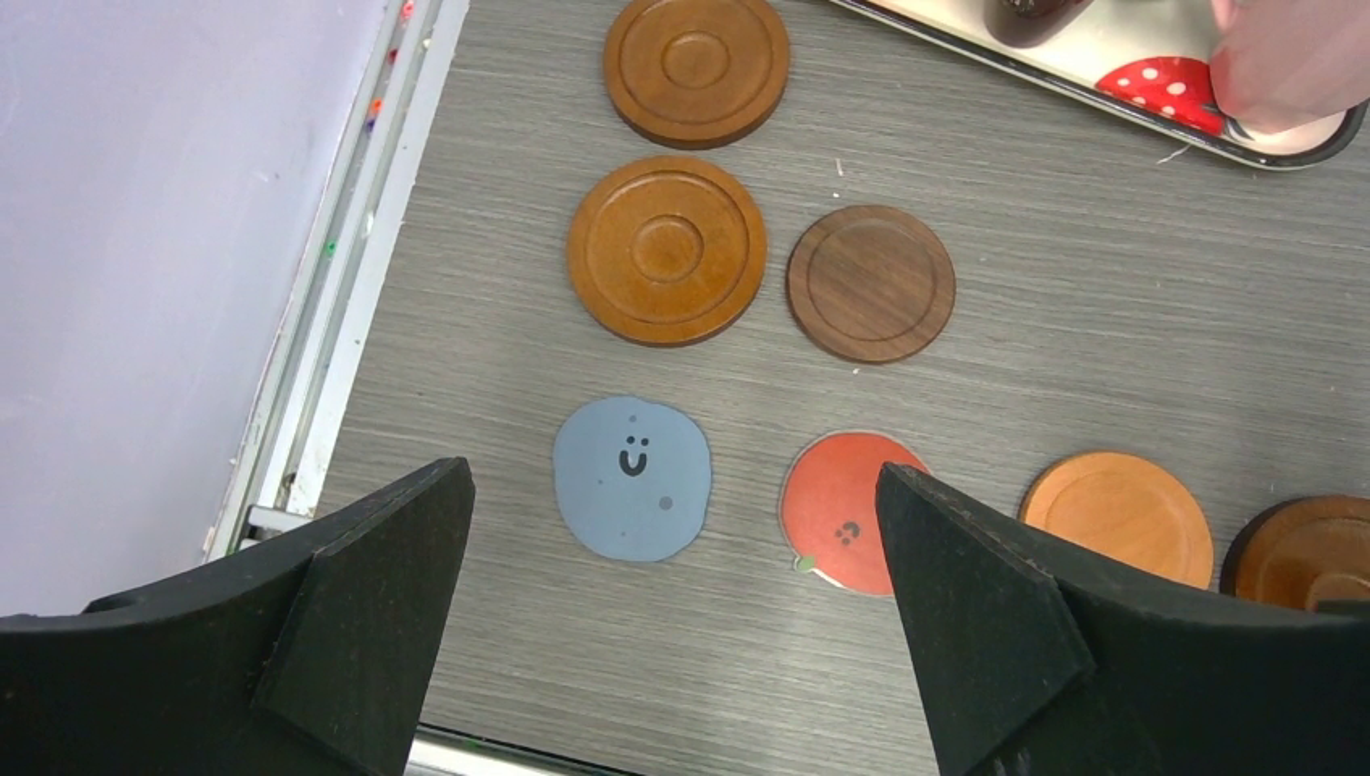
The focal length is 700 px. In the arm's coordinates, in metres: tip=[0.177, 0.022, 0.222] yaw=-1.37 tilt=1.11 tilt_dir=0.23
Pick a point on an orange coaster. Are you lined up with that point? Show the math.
Orange coaster: pixel (829, 524)
Where the gripper would land, going straight down: (701, 526)
Offset right in the image ~ 0.065 m
Offset up in the image ~ 0.001 m
Image right, in the arm's axes = (cos(yaw), sin(yaw)) = (cos(-1.37), sin(-1.37)) = (0.199, -0.980)
Image up, in the arm's axes = (-sin(yaw), cos(yaw)) = (0.980, 0.199)
Move = offset right * image right + offset up * image up = 0.065 * (0.199, -0.980) + 0.001 * (0.980, 0.199) = (0.014, -0.064) m
New position = tip + move = (0.177, 0.022) + (0.014, -0.064) = (0.191, -0.042) m
Length of the move = sqrt(0.014**2 + (-0.064)**2) = 0.066 m
Lined up (within 0.02 m)? 0.066 >= 0.02, so no
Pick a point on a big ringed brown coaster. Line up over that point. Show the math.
Big ringed brown coaster: pixel (668, 230)
Where the gripper would land, going straight down: (701, 526)
Offset right in the image ~ -0.017 m
Offset up in the image ~ 0.160 m
Image right, in the arm's axes = (cos(yaw), sin(yaw)) = (cos(-1.37), sin(-1.37)) = (0.199, -0.980)
Image up, in the arm's axes = (-sin(yaw), cos(yaw)) = (0.980, 0.199)
Move = offset right * image right + offset up * image up = -0.017 * (0.199, -0.980) + 0.160 * (0.980, 0.199) = (0.153, 0.049) m
New position = tip + move = (0.177, 0.022) + (0.153, 0.049) = (0.330, 0.071) m
Length of the move = sqrt(0.153**2 + 0.049**2) = 0.161 m
Lined up before moving (within 0.02 m)? 0.161 >= 0.02, so no
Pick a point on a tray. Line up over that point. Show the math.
Tray: pixel (1134, 47)
Where the gripper would land, going straight down: (701, 526)
Offset right in the image ~ 0.251 m
Offset up in the image ~ 0.268 m
Image right, in the arm's axes = (cos(yaw), sin(yaw)) = (cos(-1.37), sin(-1.37)) = (0.199, -0.980)
Image up, in the arm's axes = (-sin(yaw), cos(yaw)) = (0.980, 0.199)
Move = offset right * image right + offset up * image up = 0.251 * (0.199, -0.980) + 0.268 * (0.980, 0.199) = (0.313, -0.193) m
New position = tip + move = (0.177, 0.022) + (0.313, -0.193) = (0.490, -0.171) m
Length of the move = sqrt(0.313**2 + (-0.193)**2) = 0.368 m
Lined up before moving (within 0.02 m)? 0.368 >= 0.02, so no
